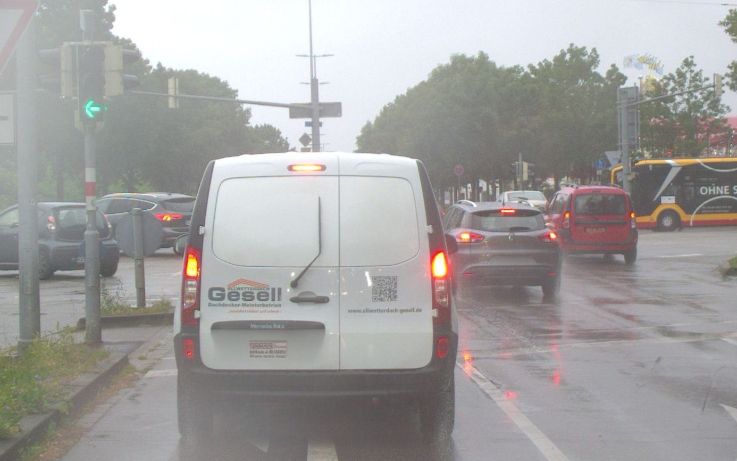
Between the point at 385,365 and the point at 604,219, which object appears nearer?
the point at 385,365

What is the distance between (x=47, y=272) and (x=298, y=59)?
607 centimetres

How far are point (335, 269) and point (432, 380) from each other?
2.82 ft

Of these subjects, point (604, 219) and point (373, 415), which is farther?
point (604, 219)

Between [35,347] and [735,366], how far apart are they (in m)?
6.43

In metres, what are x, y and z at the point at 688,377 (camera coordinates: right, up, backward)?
(2.72, -1.24, -15.55)

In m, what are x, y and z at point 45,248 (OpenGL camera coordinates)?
(-2.81, -0.16, -15.78)

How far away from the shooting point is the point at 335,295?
10.6m

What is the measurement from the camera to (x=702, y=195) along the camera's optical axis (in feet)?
263

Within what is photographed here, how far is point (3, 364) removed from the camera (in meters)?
13.3

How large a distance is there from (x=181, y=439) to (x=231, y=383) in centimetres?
44

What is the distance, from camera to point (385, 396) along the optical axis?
10.6 meters

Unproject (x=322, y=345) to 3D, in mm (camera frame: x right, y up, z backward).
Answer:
(-268, -666, -10643)

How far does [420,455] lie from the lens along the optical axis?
10.7m

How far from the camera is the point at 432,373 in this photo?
35.0 ft

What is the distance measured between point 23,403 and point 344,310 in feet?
7.63

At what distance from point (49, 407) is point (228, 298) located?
162 centimetres

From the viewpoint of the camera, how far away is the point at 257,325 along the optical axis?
420 inches

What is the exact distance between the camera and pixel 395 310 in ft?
34.9

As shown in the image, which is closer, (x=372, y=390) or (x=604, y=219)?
(x=372, y=390)

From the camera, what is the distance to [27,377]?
13.5 m
